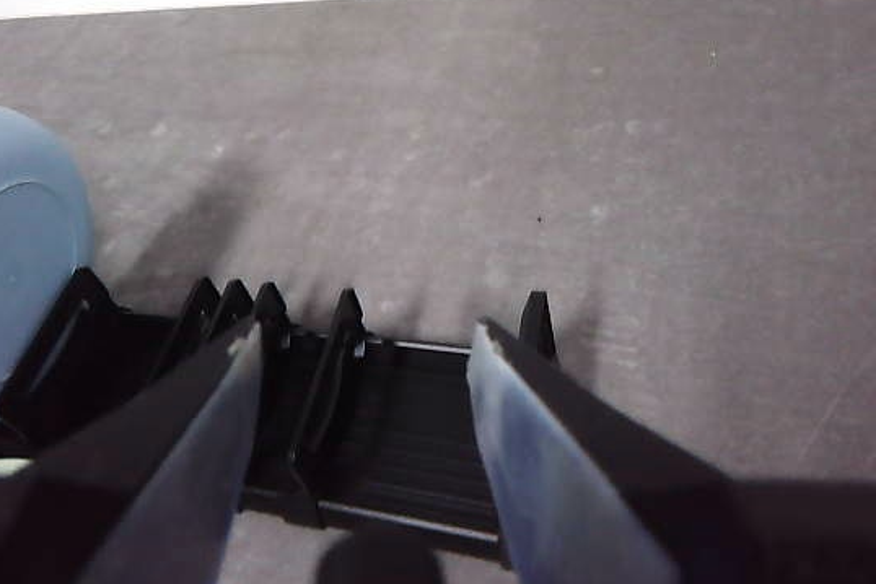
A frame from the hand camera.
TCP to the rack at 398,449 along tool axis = 226 mm
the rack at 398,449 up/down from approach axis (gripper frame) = down: 218 mm
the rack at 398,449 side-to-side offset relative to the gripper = right: 18 mm
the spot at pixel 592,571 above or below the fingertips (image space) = below
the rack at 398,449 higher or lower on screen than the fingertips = lower
